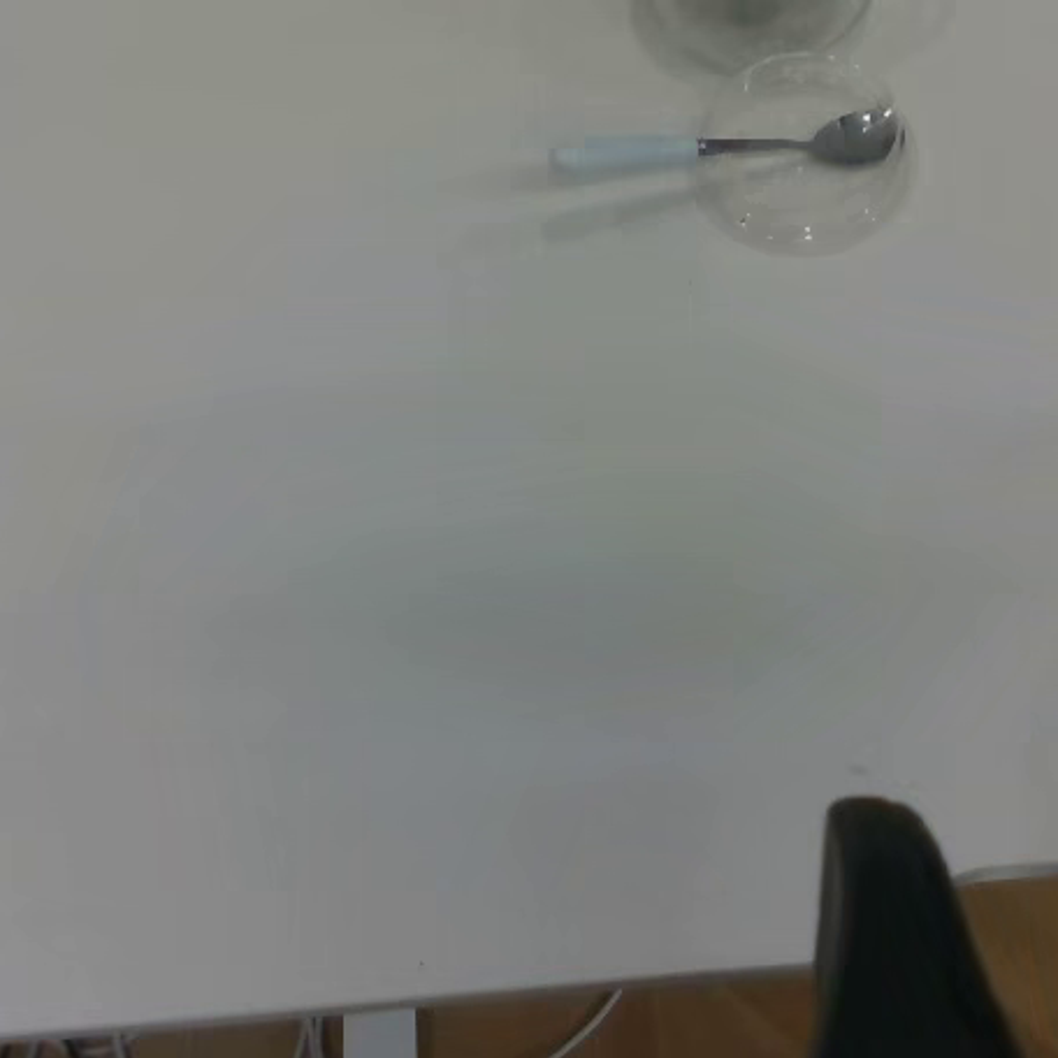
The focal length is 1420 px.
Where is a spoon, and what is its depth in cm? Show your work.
Location: (859, 138)
Edges: (556, 170), (900, 133)
Span in the image = sqrt((900 - 556)**2 + (170 - 133)**2) = 346 px
True span ~ 14.0 cm
Depth = focal length * true span / span in the image = 1420 * 14.0 / 346 = 57.5 cm
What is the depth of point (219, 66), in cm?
61.4
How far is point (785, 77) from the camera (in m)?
0.60
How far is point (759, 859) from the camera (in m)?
0.45
